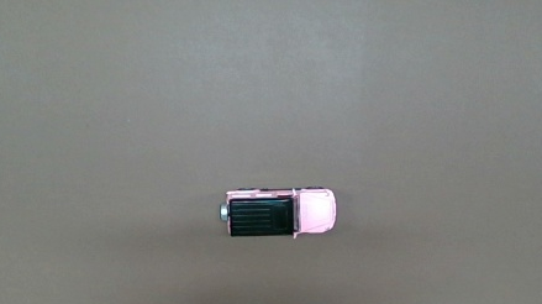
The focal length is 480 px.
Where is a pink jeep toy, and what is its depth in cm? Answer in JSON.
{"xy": [252, 211], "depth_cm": 53.0}
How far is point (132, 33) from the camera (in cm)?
52.8
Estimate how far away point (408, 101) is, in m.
0.543
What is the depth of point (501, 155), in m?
0.554
